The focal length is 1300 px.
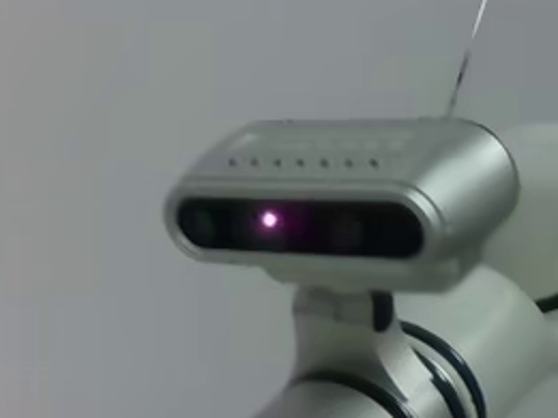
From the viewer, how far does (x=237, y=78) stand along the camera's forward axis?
2.449 feet

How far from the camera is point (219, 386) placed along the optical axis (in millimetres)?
761

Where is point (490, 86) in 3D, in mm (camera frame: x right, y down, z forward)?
(118, -68, 736)

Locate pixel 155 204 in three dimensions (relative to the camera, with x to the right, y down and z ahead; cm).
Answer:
(-7.1, -0.2, 75.5)

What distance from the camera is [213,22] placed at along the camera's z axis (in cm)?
74.4

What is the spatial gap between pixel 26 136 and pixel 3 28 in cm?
6.2

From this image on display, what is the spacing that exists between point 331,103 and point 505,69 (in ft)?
0.323

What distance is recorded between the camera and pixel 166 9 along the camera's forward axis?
745mm

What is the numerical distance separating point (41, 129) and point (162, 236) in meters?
0.092

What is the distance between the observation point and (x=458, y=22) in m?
0.737

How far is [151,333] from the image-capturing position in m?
0.761

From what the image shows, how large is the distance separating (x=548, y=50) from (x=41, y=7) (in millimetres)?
285

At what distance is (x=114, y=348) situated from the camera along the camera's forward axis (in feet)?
2.501

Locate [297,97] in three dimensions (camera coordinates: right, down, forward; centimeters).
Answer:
(1.0, -6.3, 74.6)

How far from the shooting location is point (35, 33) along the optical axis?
74.8cm

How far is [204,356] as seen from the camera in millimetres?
760

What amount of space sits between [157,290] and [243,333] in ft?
0.184

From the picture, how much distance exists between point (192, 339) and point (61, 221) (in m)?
0.102
